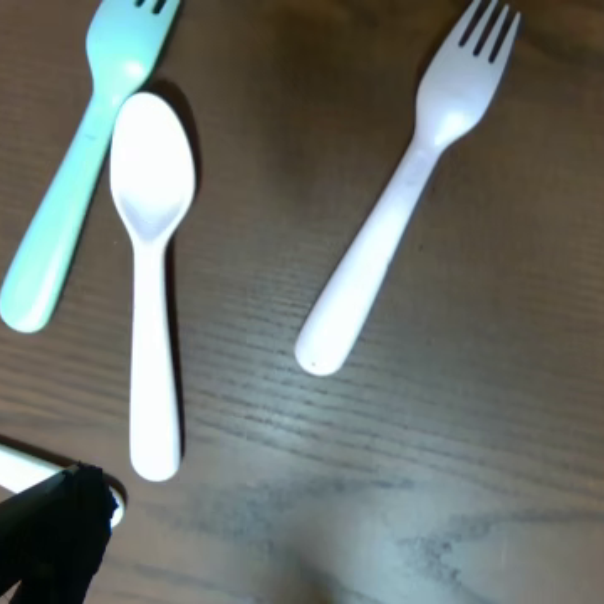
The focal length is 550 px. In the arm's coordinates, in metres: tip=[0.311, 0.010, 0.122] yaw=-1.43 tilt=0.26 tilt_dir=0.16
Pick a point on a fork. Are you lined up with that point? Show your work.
Fork: pixel (460, 83)
Going straight down, the gripper lands at: (357, 323)
Gap right in the picture ≈ 0.036 m
Gap up in the picture ≈ 0.092 m
Picture right, in the arm's axes = (cos(yaw), sin(yaw)) = (cos(-1.43), sin(-1.43)) = (0.140, -0.990)
Picture up, in the arm's axes = (-sin(yaw), cos(yaw)) = (0.990, 0.140)
Move = gap right * picture right + gap up * picture up = 0.036 * (0.140, -0.990) + 0.092 * (0.990, 0.140) = (0.096, -0.023) m
New position = tip + move = (0.311, 0.010) + (0.096, -0.023) = (0.407, -0.013) m
Length of the move = sqrt(0.096^2 + (-0.023)^2) = 0.099 m
Lined up (within 0.02 m)? 0.099 >= 0.02, so no
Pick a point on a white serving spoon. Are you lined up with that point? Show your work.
White serving spoon: pixel (155, 182)
Going straight down, the gripper lands at: (357, 323)
Gap right in the picture ≈ -0.078 m
Gap up in the picture ≈ 0.055 m
Picture right, in the arm's axes = (cos(yaw), sin(yaw)) = (cos(-1.43), sin(-1.43)) = (0.140, -0.990)
Picture up, in the arm's axes = (-sin(yaw), cos(yaw)) = (0.990, 0.140)
Move = gap right * picture right + gap up * picture up = -0.078 * (0.140, -0.990) + 0.055 * (0.990, 0.140) = (0.044, 0.085) m
New position = tip + move = (0.311, 0.010) + (0.044, 0.085) = (0.355, 0.095) m
Length of the move = sqrt(0.044^2 + 0.085^2) = 0.096 m
Lined up (within 0.02 m)? 0.096 >= 0.02, so no
